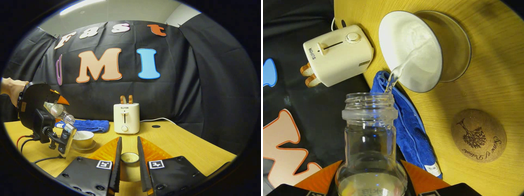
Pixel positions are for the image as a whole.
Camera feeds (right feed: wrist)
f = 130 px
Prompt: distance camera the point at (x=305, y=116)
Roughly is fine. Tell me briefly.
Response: Maybe 13in.

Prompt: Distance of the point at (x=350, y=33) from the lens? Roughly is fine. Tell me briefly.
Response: About 9in.

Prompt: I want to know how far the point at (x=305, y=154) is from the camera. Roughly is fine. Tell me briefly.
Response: 12in or so.

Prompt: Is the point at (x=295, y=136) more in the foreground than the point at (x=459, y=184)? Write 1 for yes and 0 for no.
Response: 0

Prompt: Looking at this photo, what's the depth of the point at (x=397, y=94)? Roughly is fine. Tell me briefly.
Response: 11in, roughly.

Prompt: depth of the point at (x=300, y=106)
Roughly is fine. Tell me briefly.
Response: About 13in from the camera.

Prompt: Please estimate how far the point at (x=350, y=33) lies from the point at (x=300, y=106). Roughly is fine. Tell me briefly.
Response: ~12in

